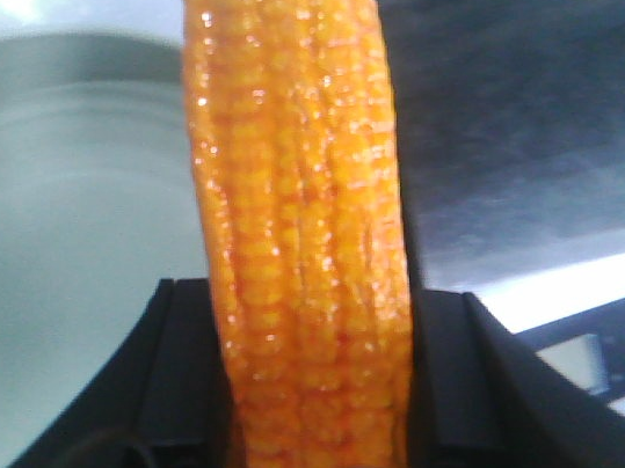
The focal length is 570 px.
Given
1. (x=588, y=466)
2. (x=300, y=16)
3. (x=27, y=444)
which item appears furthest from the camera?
(x=27, y=444)

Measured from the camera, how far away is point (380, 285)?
93 mm

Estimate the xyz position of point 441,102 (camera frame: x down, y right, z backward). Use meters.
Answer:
(-0.042, 0.042, -0.181)

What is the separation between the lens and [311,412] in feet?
0.306

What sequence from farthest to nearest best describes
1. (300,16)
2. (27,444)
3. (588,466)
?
(27,444), (300,16), (588,466)

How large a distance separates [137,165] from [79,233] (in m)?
0.029

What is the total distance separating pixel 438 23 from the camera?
18.1 cm

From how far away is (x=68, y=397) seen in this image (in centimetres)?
18.4

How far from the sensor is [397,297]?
95 mm

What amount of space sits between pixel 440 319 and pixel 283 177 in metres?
0.038

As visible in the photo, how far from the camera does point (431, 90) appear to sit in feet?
0.591

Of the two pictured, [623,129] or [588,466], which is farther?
[623,129]

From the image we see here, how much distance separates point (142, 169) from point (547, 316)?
14.2 cm

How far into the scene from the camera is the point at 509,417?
82 millimetres

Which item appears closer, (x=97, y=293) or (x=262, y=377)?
(x=262, y=377)

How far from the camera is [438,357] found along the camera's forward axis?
0.309 feet

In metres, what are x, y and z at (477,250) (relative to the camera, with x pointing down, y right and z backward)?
(0.005, 0.053, -0.182)

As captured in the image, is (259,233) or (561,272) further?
(561,272)

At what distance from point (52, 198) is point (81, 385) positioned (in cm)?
6.0

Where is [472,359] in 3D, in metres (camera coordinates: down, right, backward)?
(0.020, 0.026, -0.094)

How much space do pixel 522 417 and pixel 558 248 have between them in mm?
123

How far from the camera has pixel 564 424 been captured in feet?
0.240
